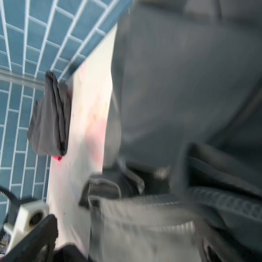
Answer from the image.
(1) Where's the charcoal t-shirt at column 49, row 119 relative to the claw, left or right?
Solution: left
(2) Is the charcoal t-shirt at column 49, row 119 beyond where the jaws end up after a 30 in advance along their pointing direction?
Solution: No
